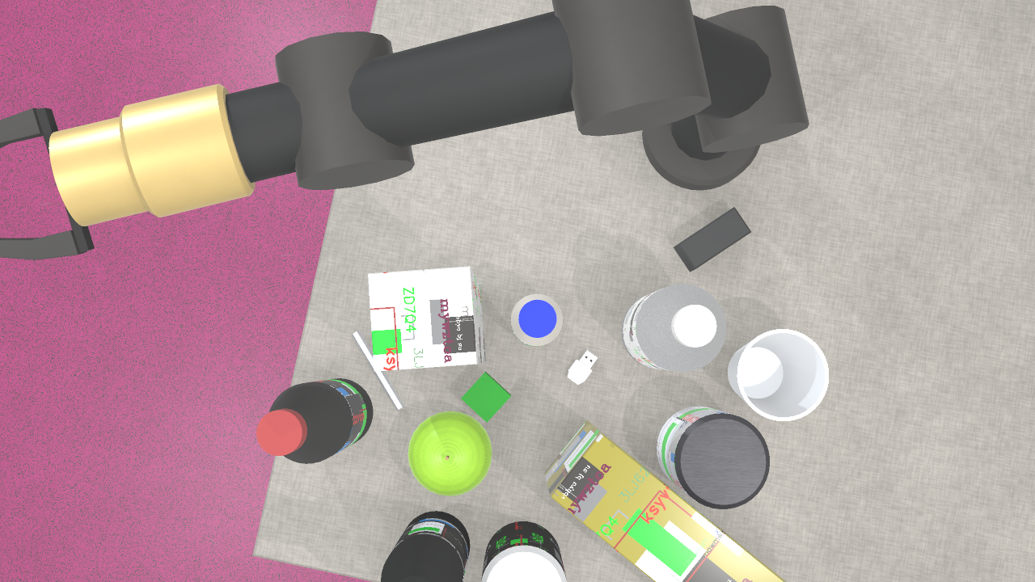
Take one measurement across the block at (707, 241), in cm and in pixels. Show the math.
Physical span ≈ 6.3 cm
Edge pixels: (681, 259), (742, 219)
Span in the image = √((742 − 681)² + (259 − 219)²) = 73 px
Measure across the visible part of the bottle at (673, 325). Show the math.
Physical span ≈ 6.4 cm
Edge pixels: (673, 284), (673, 370)
Span in the image = 370 − 284 = 86 px
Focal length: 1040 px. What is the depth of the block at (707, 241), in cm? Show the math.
Depth = focal length × physical span / span in the image = 1040 × 6.3 / 73 = 89.8 cm
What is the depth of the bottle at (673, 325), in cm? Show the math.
Depth = focal length × physical span / span in the image = 1040 × 6.4 / 86 = 77.4 cm
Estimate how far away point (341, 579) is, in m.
1.548
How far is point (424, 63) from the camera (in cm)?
62.2
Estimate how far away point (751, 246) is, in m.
0.920
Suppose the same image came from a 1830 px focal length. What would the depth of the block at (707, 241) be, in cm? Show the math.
Depth = focal length × physical span / span in the image = 1830 × 6.3 / 73 = 157.9 cm
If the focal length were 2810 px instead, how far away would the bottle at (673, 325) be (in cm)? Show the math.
Depth = focal length × physical span / span in the image = 2810 × 6.4 / 86 = 209.1 cm
